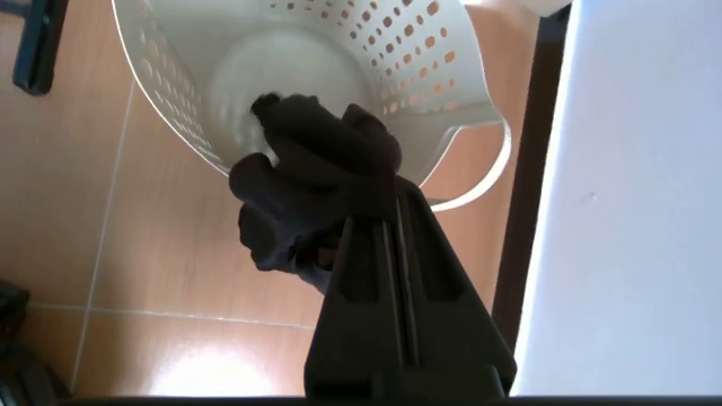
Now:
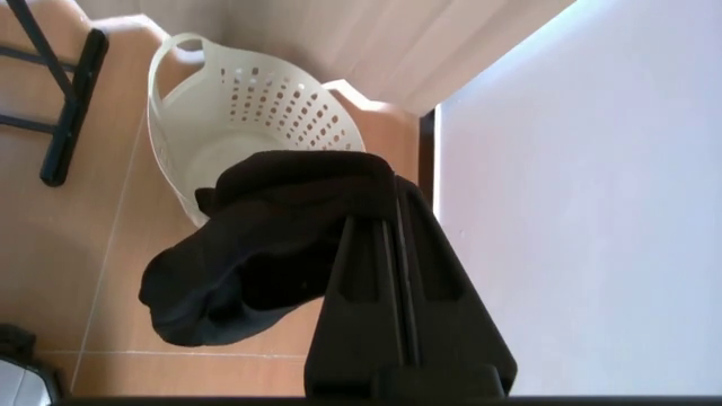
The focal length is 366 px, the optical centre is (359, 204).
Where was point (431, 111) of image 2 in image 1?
[563, 8]
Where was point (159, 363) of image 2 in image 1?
[180, 328]
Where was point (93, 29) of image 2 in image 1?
out of view
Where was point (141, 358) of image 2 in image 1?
[158, 320]
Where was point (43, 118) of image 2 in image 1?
out of view
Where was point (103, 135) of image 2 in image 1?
[97, 23]
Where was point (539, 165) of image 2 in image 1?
out of view
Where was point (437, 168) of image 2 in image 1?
[560, 95]
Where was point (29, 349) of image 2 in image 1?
[22, 307]
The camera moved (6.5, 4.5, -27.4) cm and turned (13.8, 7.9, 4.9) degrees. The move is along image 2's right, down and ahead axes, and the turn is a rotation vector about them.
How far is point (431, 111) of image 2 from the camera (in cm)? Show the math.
Match in image 1: (563, 8)
Lens distortion: small
Without the rotation = (563, 8) rotated by (-13.8, -7.9, -4.9) degrees = (475, 106)
Parallax in x = 475 - 431 = 44 px
Pixels from centre = 475 - 359 = 116 px
Depth = (focal length * move right - pixels from centre * move ahead) / parallax = (366 * 6.5 - 116 * (-27.4)) / 44 = (2379 - (-3178.4)) / 44 = 5557.4 / 44 = 126.3 cm
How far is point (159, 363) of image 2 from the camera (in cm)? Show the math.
Match in image 1: (180, 328)
Lens distortion: small
Without the rotation = (180, 328) rotated by (-13.8, -7.9, -4.9) degrees = (100, 476)
Parallax in y = 476 - 363 = 113 px
Pixels from centre = 476 - 204 = 272 px
Depth = (focal length * move down - pixels from centre * move ahead) / parallax = (366 * 4.5 - 272 * (-27.4)) / 113 = (1647 - (-7452.8)) / 113 = 9099.8 / 113 = 80.5 cm
